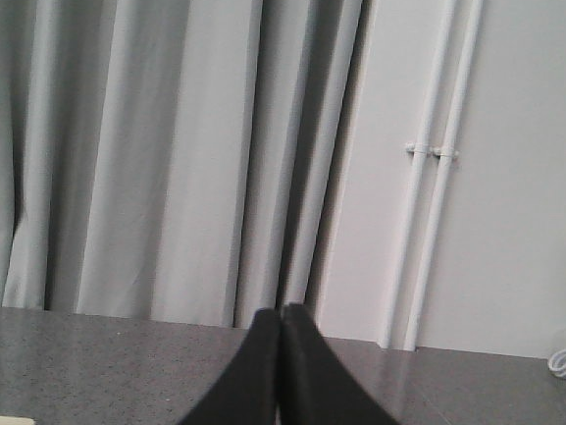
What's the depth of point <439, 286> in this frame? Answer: 850 mm
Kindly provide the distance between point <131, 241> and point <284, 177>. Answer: 265 mm
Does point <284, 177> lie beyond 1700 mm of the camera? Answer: no
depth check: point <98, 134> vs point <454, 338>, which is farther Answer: point <454, 338>
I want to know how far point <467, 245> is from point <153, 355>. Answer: 550 mm
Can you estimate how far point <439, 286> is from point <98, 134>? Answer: 622 mm
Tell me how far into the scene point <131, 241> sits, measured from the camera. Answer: 764 mm
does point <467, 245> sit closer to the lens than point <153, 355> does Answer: no
